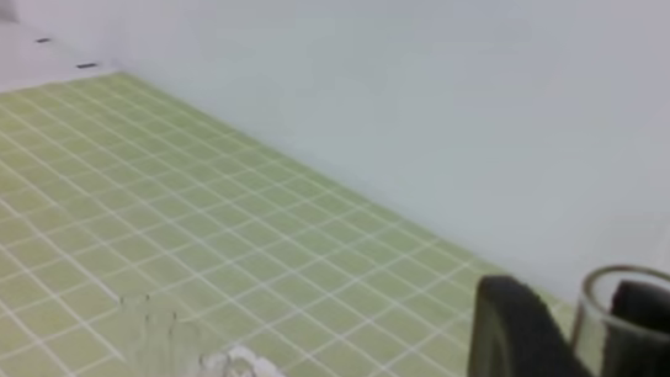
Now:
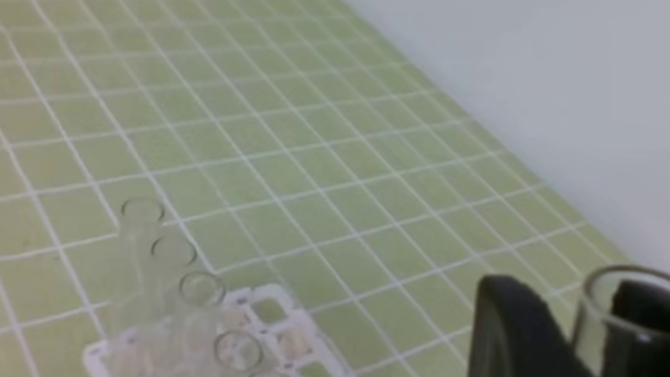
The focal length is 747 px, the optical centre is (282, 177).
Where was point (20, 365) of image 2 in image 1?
out of view
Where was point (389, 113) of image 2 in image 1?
[305, 214]
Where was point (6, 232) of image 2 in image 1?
[27, 373]
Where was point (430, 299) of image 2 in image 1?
[367, 343]
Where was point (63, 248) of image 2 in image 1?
[74, 374]
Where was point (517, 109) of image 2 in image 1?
[403, 185]
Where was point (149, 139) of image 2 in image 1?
[119, 280]
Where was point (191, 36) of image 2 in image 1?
[132, 194]
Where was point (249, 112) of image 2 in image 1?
[193, 240]
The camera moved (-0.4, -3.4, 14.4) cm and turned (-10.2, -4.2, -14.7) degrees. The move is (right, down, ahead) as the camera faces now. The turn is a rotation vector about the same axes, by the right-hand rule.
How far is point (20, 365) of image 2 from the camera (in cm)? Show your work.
Same point in image 1: out of view, so can't triangulate
Estimated depth ≈ 37.2 cm
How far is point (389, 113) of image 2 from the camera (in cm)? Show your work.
Same point in image 1: (305, 214)
Lens distortion: small
With the camera's turn undone = (305, 214) rotated by (10.2, 4.2, 14.7) degrees = (367, 94)
Disparity in x = 367 - 389 = -22 px
Pixels from centre = 367 - 282 = 85 px
Depth = (focal length × move right - pixels from centre × move ahead) / disparity = (747 × (-0.4) - 85 × 14.4) / (-22) = (-298.8 - 1224) / (-22) = -1522.8 / (-22) = 69.2 cm
